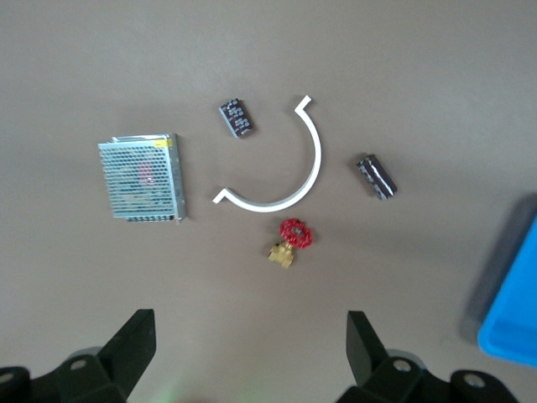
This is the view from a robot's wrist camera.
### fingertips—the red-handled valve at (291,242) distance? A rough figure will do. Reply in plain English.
I estimate 298 millimetres.

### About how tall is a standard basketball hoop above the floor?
About 3 metres (10 feet)

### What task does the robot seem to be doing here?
Probably picking up or sorting small parts

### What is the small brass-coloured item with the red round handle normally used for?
It is used to control or shut off the flow of a fluid.

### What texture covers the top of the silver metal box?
Rows of small holes

